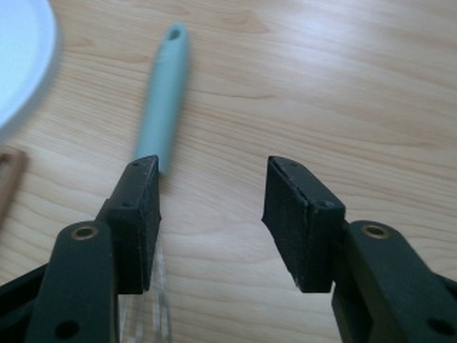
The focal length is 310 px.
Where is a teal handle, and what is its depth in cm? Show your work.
Position in the image: (172, 66)
Endpoints: (148, 94), (182, 100)
Size in the image = sqrt((182 - 148)^2 + (100 - 94)^2) = 35 px
Actual size: about 2.2 cm
Depth = focal length * actual size / size in the image = 310 * 2.2 / 35 = 19.5 cm
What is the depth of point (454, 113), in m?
0.219
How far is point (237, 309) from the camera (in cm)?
16.7
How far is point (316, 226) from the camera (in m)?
0.073
